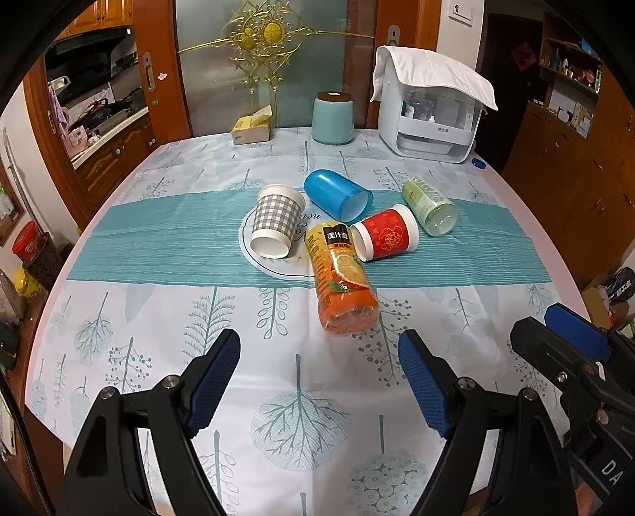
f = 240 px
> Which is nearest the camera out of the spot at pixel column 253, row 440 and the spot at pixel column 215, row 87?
The spot at pixel column 253, row 440.
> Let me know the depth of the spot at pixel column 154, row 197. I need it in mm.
Approx. 440 mm.
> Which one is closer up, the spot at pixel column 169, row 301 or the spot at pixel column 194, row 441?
The spot at pixel column 194, row 441.
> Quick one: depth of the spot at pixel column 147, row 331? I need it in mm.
Approx. 256 mm.
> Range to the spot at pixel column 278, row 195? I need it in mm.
Approx. 317 mm.
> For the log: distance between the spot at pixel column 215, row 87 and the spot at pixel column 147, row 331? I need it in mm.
Approx. 726 mm.
